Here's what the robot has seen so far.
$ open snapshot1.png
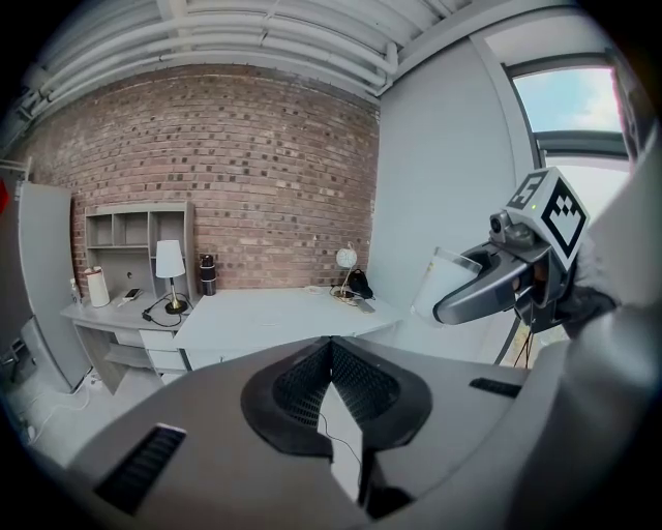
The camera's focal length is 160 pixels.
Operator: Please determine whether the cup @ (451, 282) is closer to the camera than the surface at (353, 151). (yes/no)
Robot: Yes
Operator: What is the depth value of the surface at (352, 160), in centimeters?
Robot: 115.9
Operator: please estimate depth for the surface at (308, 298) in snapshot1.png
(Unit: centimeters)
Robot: 103.0
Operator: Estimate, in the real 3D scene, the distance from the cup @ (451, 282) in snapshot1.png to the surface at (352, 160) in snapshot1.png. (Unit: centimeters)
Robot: 135.7
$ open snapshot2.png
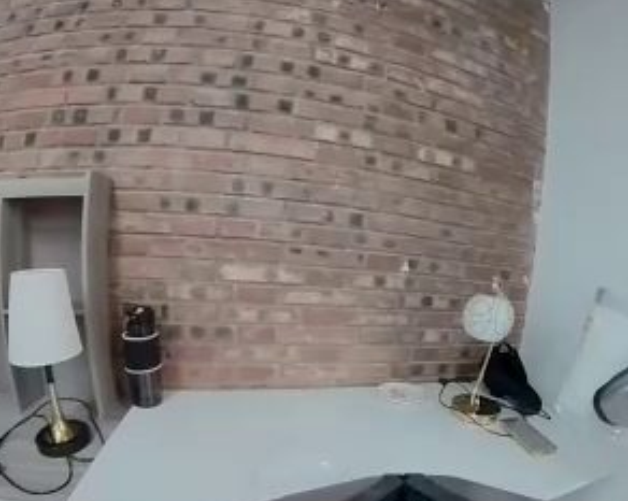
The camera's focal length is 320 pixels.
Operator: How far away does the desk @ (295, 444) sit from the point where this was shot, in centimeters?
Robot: 64.0
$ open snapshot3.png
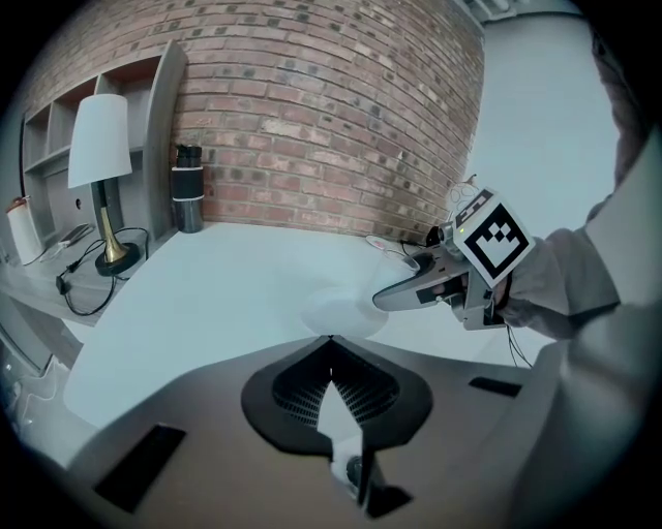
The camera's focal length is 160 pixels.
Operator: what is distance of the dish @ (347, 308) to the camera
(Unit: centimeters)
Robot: 28.8
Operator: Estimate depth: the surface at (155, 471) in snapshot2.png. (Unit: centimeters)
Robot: 51.9
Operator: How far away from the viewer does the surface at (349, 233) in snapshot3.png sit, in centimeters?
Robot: 68.6
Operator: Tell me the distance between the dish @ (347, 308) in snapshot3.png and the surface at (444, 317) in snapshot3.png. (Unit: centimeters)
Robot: 26.9
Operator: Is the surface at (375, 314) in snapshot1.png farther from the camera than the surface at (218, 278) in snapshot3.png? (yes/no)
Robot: Yes
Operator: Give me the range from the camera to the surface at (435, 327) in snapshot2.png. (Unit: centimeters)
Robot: 99.5
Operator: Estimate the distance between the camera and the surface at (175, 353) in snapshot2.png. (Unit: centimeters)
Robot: 89.3
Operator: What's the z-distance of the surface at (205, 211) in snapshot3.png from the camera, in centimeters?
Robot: 44.7
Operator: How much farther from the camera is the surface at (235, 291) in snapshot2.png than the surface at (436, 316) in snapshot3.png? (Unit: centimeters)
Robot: 58.4
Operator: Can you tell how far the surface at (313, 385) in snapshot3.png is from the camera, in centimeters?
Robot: 7.8
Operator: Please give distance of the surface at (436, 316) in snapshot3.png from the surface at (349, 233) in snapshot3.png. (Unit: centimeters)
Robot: 47.7
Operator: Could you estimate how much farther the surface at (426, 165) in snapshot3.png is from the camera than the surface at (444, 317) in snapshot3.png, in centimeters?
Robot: 27.2
